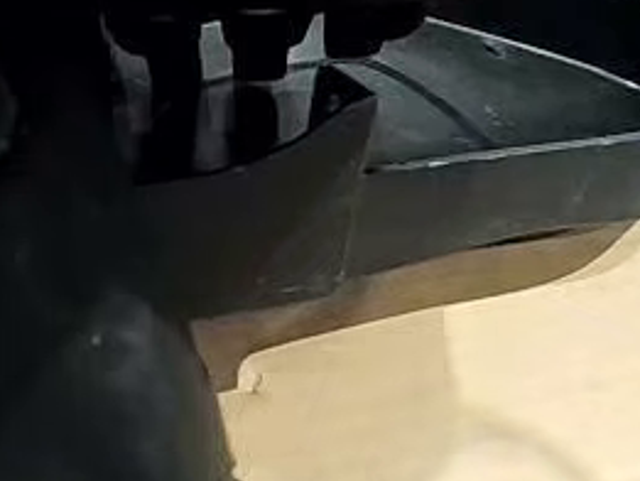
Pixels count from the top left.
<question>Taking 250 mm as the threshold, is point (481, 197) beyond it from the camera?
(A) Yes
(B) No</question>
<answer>B</answer>
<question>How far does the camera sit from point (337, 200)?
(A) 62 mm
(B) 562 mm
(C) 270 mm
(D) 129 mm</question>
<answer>D</answer>
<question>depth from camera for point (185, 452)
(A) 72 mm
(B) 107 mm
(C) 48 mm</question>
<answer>A</answer>
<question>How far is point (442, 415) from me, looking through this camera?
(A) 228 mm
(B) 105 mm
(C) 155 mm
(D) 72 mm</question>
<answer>C</answer>
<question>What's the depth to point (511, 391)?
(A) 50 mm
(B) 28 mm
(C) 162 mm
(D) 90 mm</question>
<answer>C</answer>
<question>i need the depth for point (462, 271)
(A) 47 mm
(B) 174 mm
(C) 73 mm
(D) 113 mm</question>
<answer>B</answer>
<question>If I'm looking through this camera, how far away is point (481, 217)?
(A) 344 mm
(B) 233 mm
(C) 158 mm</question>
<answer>C</answer>
